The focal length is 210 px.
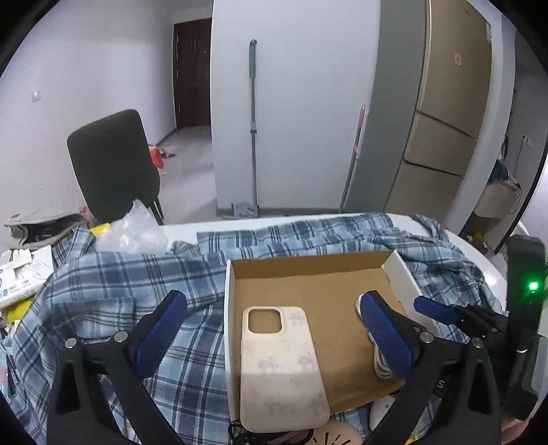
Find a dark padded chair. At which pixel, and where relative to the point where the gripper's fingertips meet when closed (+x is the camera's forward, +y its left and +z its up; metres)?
(115,164), offset (0.525, 0.655, 0.309)

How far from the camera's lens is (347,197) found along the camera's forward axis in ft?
4.915

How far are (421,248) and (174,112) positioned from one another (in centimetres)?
417.4

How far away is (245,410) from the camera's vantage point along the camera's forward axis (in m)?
0.121

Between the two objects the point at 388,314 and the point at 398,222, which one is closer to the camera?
the point at 388,314

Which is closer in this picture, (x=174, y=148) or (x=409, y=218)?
(x=409, y=218)

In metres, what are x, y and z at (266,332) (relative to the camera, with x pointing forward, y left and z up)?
(0.208, 0.008, -0.108)

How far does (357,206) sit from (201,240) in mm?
1265

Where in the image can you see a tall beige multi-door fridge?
[449, 113]

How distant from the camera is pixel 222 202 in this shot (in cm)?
146.9

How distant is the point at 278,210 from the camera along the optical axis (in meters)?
1.527

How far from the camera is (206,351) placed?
0.656 ft

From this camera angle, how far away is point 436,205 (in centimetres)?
95.9

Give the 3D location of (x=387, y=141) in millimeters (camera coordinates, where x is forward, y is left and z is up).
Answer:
(916, -599, 471)

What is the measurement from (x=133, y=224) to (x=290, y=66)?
1123 millimetres

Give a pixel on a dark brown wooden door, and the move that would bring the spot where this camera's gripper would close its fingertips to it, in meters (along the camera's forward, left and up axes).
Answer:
[192,72], offset (2.543, 1.413, 2.789)

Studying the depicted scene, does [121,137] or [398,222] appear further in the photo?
[121,137]

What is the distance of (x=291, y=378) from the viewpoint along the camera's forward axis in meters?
0.153

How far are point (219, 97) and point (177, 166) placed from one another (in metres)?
1.496

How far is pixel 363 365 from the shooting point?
7.51 inches
